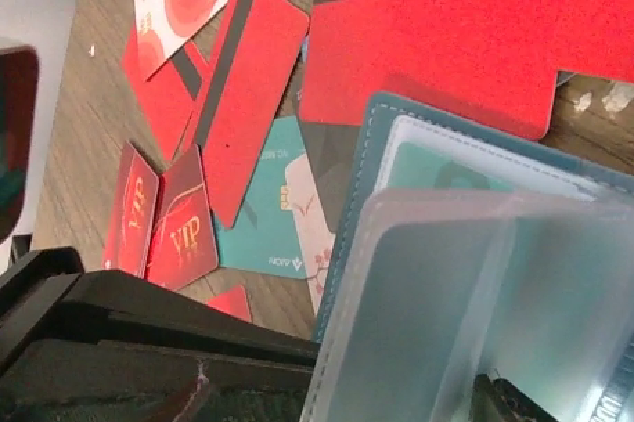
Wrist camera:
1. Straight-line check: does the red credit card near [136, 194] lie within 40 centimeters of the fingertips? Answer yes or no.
Yes
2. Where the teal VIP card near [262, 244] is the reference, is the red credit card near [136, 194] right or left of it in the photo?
left
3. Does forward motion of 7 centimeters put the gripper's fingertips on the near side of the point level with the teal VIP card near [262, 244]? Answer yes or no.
Yes
